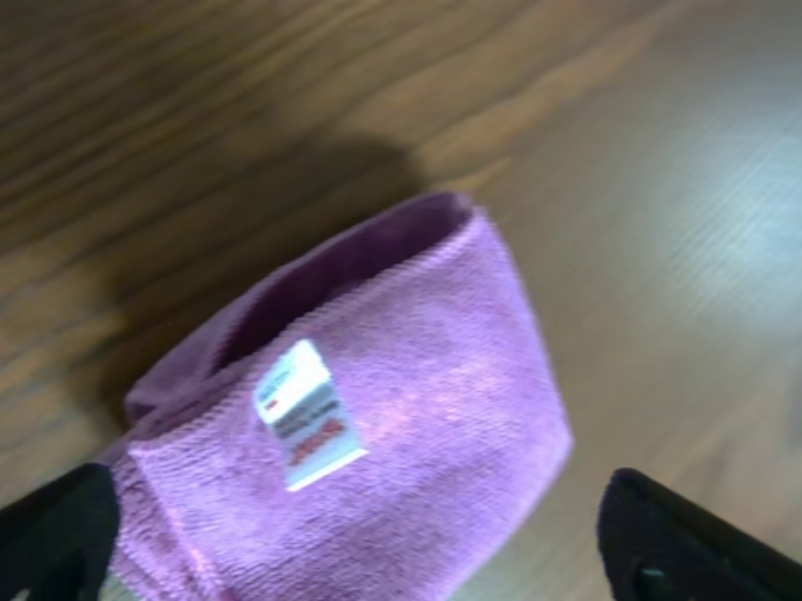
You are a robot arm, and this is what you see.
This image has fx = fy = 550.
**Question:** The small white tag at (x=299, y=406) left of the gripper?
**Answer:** Yes.

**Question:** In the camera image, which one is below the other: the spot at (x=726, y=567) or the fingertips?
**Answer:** The spot at (x=726, y=567).

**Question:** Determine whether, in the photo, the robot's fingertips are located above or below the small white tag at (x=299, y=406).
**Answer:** Below.

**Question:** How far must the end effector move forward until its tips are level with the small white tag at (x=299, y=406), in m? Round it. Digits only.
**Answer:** 0.04

